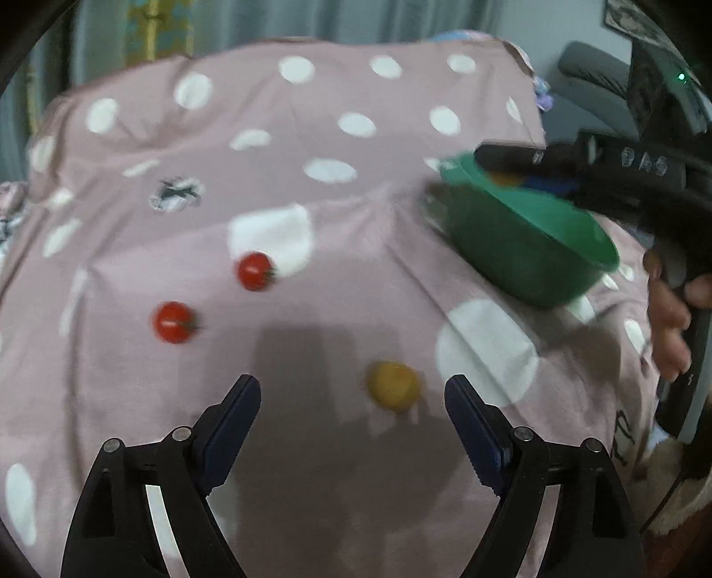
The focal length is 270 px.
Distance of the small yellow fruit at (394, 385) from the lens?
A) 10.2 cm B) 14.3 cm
B)
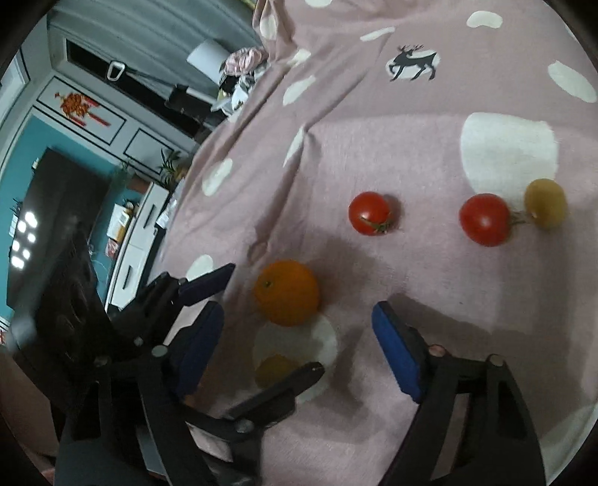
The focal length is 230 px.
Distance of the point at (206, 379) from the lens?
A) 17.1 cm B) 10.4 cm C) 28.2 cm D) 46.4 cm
A)
